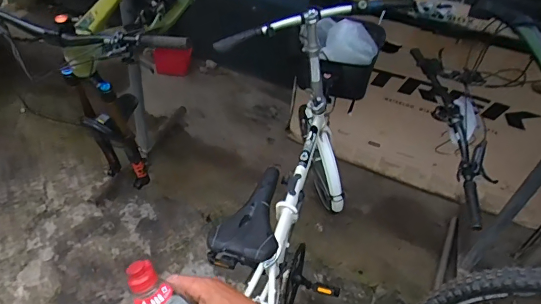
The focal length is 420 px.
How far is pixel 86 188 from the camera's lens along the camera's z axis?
5.856 feet

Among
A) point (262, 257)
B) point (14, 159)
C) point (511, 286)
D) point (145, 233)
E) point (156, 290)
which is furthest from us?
point (14, 159)

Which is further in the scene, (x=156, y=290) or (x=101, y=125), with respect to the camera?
(x=101, y=125)

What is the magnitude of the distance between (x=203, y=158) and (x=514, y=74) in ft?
4.102

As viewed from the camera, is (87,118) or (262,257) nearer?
(262,257)

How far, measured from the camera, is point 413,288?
168.4 cm

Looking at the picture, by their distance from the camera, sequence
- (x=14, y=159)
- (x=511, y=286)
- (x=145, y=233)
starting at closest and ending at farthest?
(x=511, y=286), (x=145, y=233), (x=14, y=159)

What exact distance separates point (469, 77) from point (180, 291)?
3.926 ft

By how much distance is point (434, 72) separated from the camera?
154.3 cm

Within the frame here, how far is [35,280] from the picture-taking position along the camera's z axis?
147.1 cm

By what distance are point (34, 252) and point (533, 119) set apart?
2.156 m

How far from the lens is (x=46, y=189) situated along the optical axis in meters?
1.751

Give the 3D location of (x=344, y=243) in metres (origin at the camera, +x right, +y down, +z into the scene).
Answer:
(0.319, 0.394, 1.789)

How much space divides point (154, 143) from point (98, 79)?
0.733 metres

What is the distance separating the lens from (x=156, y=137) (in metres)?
2.000

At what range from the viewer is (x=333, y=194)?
1.591 m

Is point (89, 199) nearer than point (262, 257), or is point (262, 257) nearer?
point (262, 257)

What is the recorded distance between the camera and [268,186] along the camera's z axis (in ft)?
3.139

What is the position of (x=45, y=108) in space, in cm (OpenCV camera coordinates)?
(-110.2, -21.3, 204.3)

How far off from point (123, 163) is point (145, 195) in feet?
0.590

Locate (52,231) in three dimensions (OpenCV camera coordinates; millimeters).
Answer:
(-838, 307, 1607)

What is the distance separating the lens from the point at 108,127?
4.689 feet

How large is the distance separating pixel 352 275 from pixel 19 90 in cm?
196.9
